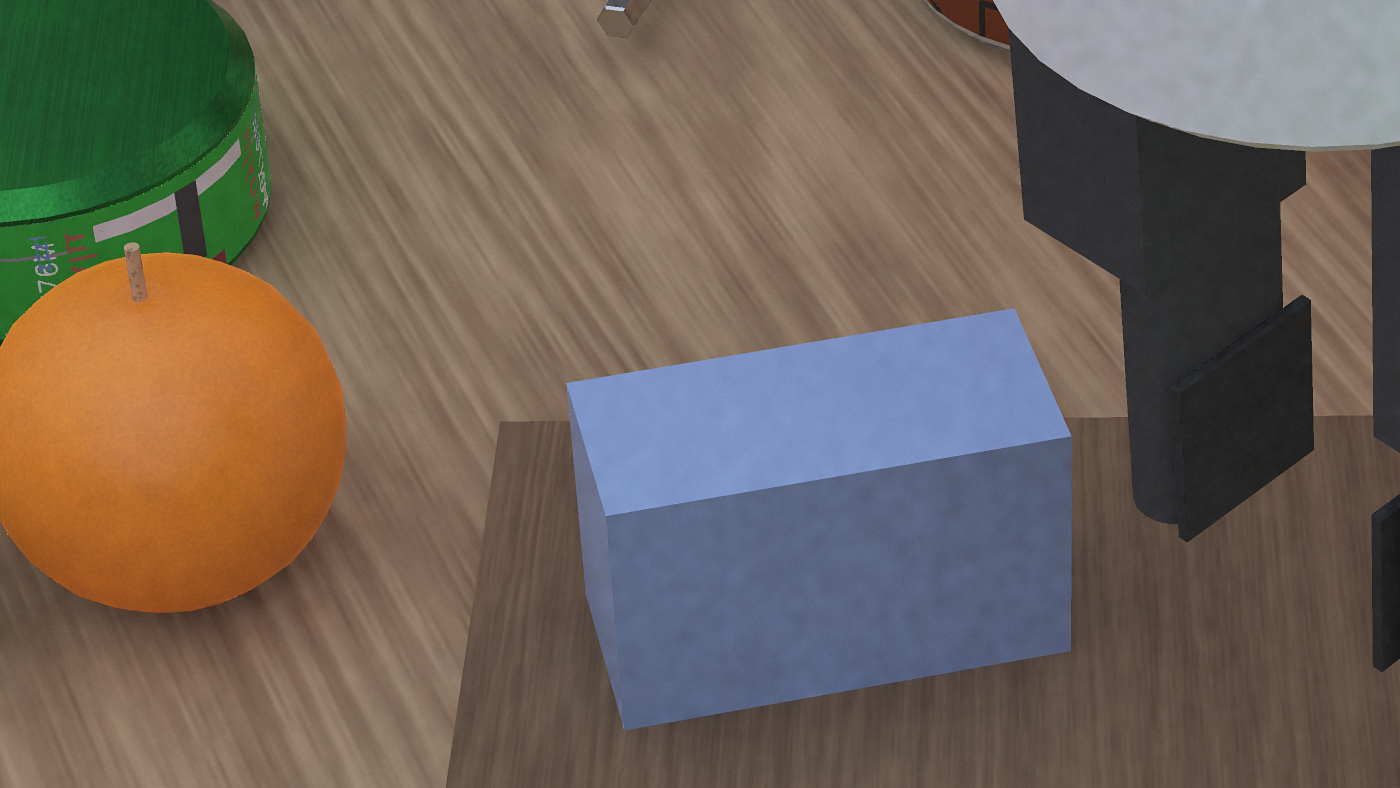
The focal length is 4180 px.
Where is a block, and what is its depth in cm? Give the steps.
Location: (823, 517)
Opposite edges: (582, 558), (1071, 477)
Size in pixels = √((1071 − 582)² + (558 − 477)²) = 496 px
Physical size ≈ 8.2 cm
Distance = focal length × physical size ÷ size in pixels = 4180 × 8.2 ÷ 496 = 69.1 cm
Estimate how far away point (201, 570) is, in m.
0.678
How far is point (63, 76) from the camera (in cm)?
77.1
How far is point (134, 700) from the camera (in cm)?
68.6
